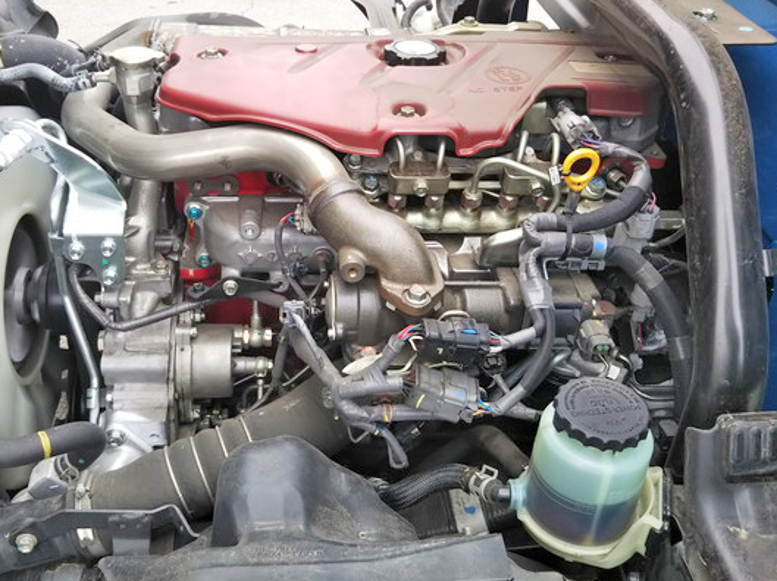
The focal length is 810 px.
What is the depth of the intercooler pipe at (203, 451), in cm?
75.5
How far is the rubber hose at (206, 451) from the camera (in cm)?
75.5
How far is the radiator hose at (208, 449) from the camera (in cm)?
75.5
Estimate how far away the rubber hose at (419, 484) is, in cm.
71.0
